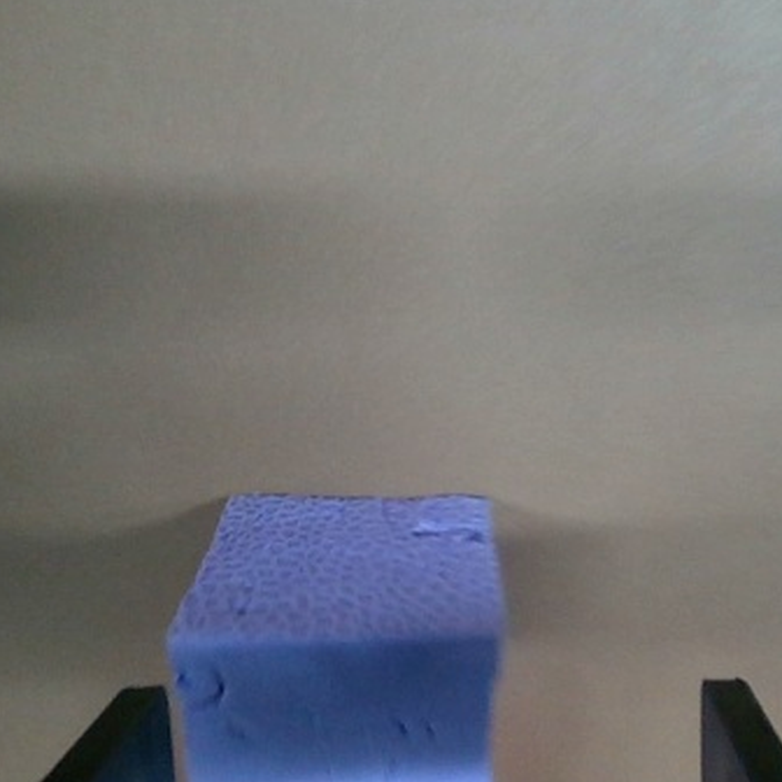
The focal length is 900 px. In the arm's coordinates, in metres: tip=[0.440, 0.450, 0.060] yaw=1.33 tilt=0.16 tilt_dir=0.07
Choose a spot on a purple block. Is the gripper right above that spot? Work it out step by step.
Purple block: at (343, 724)
Going straight down, the gripper lands at: (439, 694)
Gap right in the image: about -0.016 m
Gap up in the image: about 0.002 m
Image right, in the arm's axes = (cos(yaw), sin(yaw)) = (cos(1.33), sin(1.33)) = (0.238, 0.971)
Image up, in the arm's axes = (-sin(yaw), cos(yaw)) = (-0.971, 0.238)
Move = gap right * image right + gap up * image up = -0.016 * (0.238, 0.971) + 0.002 * (-0.971, 0.238) = (-0.006, -0.015) m
New position = tip + move = (0.440, 0.450) + (-0.006, -0.015) = (0.434, 0.435) m
Length of the move = sqrt((-0.006)^2 + (-0.015)^2) = 0.016 m
Lined up (within 0.02 m)? 0.016 < 0.02, so yes
